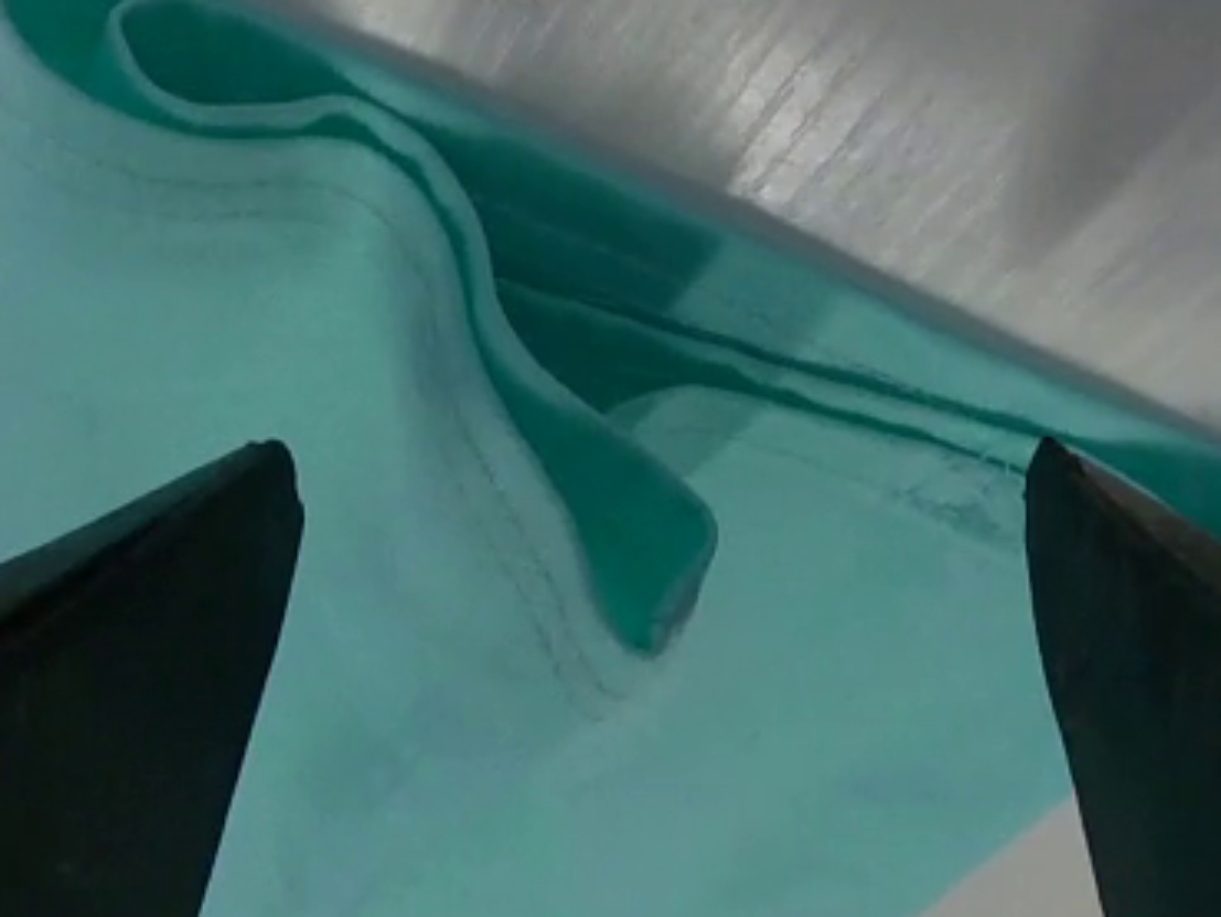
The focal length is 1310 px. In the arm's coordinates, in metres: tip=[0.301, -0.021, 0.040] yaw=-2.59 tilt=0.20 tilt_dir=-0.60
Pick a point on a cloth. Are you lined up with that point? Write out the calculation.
Cloth: pixel (223, 240)
Going straight down, the gripper lands at: (655, 485)
Offset right in the image ~ -0.057 m
Offset up in the image ~ 0.014 m
Image right, in the arm's axes = (cos(yaw), sin(yaw)) = (cos(-2.59), sin(-2.59)) = (-0.852, -0.524)
Image up, in the arm's axes = (-sin(yaw), cos(yaw)) = (0.524, -0.852)
Move = offset right * image right + offset up * image up = -0.057 * (-0.852, -0.524) + 0.014 * (0.524, -0.852) = (0.056, 0.018) m
Goal = tip + move = (0.301, -0.021) + (0.056, 0.018) = (0.357, -0.003) m
Length of the move = sqrt(0.056**2 + 0.018**2) = 0.059 m
Lined up (within 0.02 m)? 0.059 >= 0.02, so no
